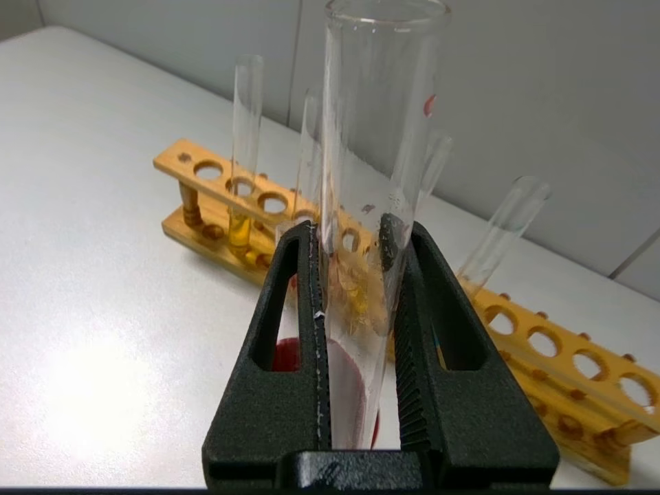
> does the spot at pixel 25,234 exceed 36 in in distance from the camera
Answer yes or no.
no
> Looking at this photo, what's the depth of the spot at pixel 517,115?
about 16.4 in
> Is the spot at pixel 656,423 farther from the camera than the spot at pixel 483,167, or is it the other way around?
the spot at pixel 483,167
> Does the camera see the spot at pixel 568,179 at a greater distance than the spot at pixel 63,359? Answer yes or no.
yes
> From this vantage point, how far off is the spot at pixel 52,365?
about 12.0 in
